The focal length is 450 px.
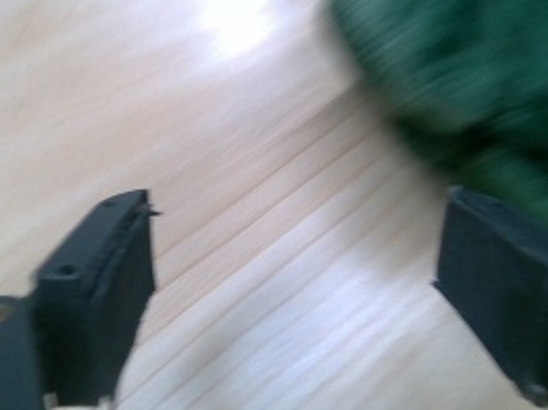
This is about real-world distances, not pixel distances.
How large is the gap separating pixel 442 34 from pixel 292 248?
80 millimetres

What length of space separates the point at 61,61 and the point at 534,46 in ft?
0.622

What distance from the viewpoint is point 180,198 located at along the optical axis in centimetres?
16.3

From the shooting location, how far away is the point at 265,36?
20.6 cm

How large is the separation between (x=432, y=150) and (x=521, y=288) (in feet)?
0.310

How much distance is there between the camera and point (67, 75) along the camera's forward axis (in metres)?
0.199

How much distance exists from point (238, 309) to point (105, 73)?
0.126 m

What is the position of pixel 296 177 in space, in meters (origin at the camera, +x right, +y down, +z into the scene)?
(0.008, -0.010, 0.166)

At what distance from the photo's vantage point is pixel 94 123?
18.3 cm

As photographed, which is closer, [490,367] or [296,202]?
[490,367]

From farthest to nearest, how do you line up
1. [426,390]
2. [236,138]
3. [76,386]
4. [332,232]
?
[236,138]
[332,232]
[426,390]
[76,386]

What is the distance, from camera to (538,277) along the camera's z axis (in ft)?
0.240

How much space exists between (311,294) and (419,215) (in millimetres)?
47

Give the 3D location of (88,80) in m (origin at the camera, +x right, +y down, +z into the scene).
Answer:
(-0.083, -0.056, 0.197)

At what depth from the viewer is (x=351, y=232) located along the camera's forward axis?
153 millimetres

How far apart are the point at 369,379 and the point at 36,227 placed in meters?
0.123

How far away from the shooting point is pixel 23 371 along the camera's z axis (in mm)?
53

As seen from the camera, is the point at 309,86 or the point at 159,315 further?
the point at 309,86

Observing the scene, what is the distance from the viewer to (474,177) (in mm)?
151

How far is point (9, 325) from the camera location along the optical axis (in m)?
0.061

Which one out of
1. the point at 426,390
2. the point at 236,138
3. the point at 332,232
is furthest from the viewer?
the point at 236,138

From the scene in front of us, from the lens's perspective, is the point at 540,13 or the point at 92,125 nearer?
the point at 540,13

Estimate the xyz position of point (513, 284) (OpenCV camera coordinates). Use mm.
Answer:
(40, 13, 79)
